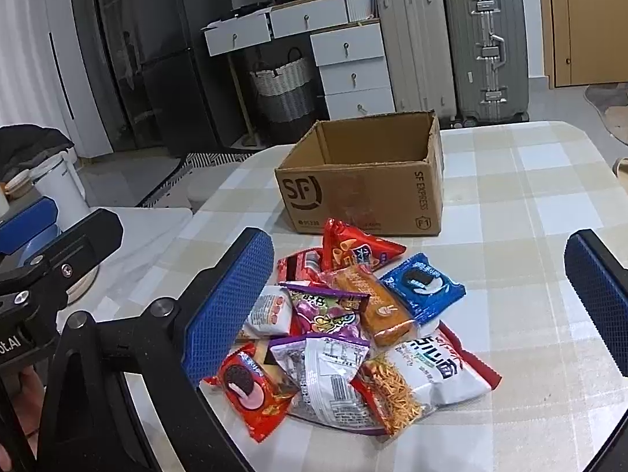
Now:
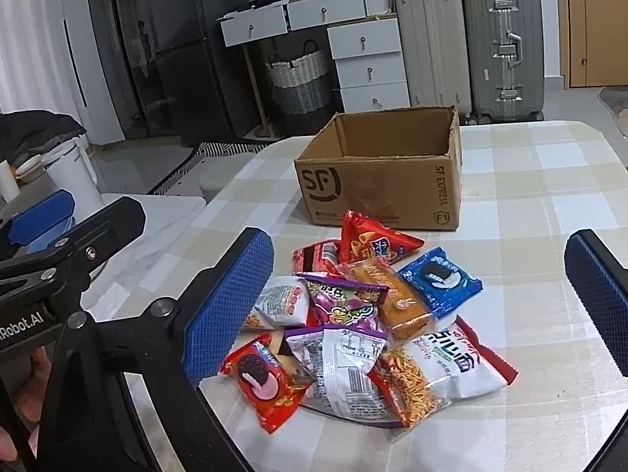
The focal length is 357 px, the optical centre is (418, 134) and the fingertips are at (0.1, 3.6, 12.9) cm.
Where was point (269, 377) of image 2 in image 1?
[255, 386]
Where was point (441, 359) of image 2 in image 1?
[423, 366]
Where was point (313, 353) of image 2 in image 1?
[296, 362]
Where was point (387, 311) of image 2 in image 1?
[369, 319]
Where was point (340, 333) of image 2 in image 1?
[322, 342]
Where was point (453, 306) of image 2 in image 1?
[436, 311]
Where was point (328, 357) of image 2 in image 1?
[311, 366]
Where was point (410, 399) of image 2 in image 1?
[393, 407]
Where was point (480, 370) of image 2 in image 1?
[464, 376]
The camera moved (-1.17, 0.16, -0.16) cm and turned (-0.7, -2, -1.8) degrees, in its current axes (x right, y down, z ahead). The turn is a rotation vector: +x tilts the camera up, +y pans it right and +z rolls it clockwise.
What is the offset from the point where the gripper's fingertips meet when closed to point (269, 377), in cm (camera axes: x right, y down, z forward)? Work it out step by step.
Match in image 1: (255, 386)
Lens distortion: too large to triangulate
Estimated depth ~ 24.1 cm
Right of the camera ~ -13.2 cm
Down from the camera ~ 21.4 cm
Offset = (right, down, depth) - fingertips = (-13.2, 21.4, 24.1) - (0.1, 3.6, 12.9) = (-13.3, 17.8, 11.2) cm
Is that point where the fingertips would close? no
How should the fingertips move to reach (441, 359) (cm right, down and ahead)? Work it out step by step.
Match in image 1: (423, 366)
Lens distortion: too large to triangulate
Estimated depth ~ 24.7 cm
Right of the camera ~ 1.9 cm
Down from the camera ~ 18.2 cm
Offset = (right, down, depth) - fingertips = (1.9, 18.2, 24.7) - (0.1, 3.6, 12.9) = (1.8, 14.6, 11.8) cm
Is that point where the fingertips would close? no
